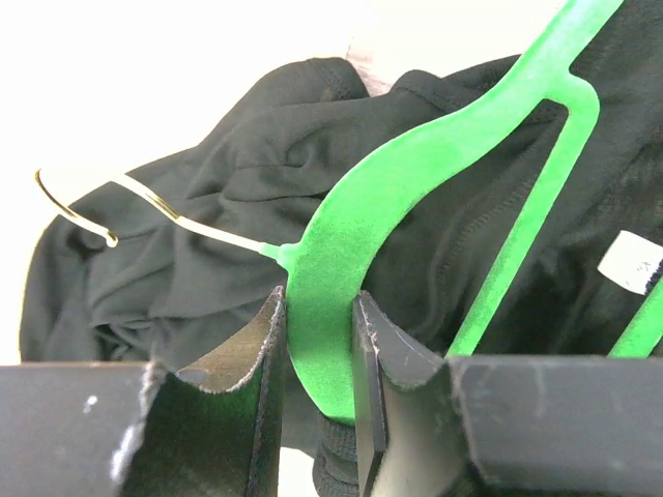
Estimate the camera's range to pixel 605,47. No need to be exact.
about 189mm

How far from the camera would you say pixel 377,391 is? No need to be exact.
about 73mm

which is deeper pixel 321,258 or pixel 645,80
pixel 645,80

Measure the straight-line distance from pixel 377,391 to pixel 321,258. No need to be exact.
about 58mm

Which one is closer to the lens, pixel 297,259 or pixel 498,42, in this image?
pixel 297,259

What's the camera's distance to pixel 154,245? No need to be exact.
about 257mm

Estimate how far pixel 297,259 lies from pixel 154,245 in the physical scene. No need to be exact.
about 167mm

